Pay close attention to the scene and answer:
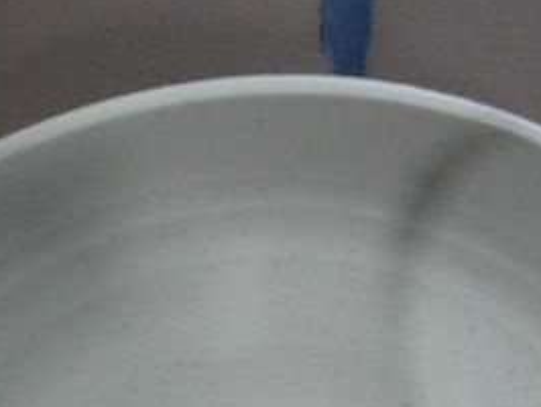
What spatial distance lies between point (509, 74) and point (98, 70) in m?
0.07

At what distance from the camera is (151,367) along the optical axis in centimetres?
16.0

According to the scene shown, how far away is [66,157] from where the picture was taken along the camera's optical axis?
14.1 centimetres

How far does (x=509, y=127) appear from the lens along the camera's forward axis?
0.493ft

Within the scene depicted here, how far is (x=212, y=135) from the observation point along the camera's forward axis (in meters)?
0.15

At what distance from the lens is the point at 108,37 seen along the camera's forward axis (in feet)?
0.54

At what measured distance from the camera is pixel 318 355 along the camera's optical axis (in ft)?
0.54

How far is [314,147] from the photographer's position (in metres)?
0.15

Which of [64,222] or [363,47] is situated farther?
[363,47]

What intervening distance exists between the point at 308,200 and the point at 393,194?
0.047 feet

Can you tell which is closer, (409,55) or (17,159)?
(17,159)

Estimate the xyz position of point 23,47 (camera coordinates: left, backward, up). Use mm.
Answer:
(43, -162, 27)

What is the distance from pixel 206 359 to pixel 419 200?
0.148 ft

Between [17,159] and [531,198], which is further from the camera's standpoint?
[531,198]

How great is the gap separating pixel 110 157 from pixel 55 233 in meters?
0.02

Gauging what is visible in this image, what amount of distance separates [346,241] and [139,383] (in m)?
0.04

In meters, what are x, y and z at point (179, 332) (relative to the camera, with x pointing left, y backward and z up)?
(0.015, -0.161, -0.022)

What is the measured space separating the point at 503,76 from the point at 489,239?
0.103 ft

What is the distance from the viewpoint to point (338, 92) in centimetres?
14.5

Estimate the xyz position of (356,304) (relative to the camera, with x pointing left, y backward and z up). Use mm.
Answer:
(-15, -165, -17)

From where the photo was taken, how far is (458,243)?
16.4cm
